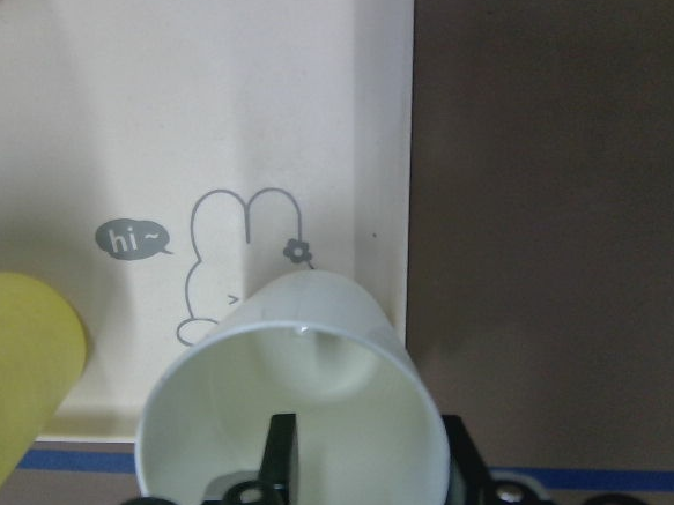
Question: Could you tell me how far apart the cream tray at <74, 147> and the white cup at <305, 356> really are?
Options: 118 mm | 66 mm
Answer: 118 mm

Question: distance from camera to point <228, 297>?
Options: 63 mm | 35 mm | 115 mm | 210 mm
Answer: 210 mm

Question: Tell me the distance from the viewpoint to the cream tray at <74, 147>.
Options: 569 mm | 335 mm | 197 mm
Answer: 197 mm

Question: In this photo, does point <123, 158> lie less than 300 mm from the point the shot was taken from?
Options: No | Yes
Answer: Yes

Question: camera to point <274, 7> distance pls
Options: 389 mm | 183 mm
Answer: 183 mm

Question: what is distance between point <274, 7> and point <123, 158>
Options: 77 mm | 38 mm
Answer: 77 mm

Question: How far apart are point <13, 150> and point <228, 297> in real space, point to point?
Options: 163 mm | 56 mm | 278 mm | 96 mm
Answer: 96 mm

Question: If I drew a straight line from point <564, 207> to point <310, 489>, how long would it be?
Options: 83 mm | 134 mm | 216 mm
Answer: 134 mm

